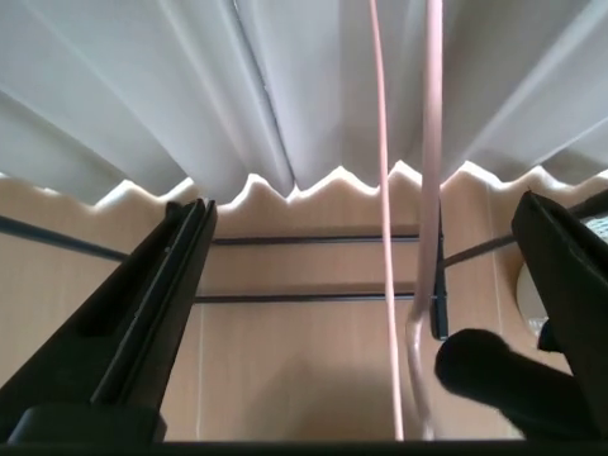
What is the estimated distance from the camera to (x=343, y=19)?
57.2 centimetres

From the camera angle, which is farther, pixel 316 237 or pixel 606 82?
pixel 316 237

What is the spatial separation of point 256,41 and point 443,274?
0.844m

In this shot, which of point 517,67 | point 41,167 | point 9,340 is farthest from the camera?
point 9,340

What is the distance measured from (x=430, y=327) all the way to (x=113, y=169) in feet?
3.156

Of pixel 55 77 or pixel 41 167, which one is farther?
pixel 41 167

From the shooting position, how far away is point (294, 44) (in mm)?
571

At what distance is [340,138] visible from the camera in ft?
3.270

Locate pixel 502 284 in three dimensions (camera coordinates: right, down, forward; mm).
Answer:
(572, 162, 1162)

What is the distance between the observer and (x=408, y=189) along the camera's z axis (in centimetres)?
123.9

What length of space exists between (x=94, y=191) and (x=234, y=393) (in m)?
0.700

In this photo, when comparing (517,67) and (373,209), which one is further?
(373,209)

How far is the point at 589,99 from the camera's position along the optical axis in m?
0.760

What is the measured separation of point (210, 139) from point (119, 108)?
0.197 m

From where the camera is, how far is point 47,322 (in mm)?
1225

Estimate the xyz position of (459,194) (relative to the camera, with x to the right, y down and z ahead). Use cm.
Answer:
(46.9, -10.3, 122.8)

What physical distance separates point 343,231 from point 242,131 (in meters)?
0.479

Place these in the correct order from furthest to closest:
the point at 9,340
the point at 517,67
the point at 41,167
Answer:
1. the point at 9,340
2. the point at 41,167
3. the point at 517,67

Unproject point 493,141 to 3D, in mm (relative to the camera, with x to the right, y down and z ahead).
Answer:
(495, -228, 1053)

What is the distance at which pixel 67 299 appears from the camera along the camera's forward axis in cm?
123.8

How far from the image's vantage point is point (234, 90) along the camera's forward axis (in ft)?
2.236

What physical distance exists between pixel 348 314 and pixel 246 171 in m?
0.495

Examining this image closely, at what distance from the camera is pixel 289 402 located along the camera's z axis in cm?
114.0
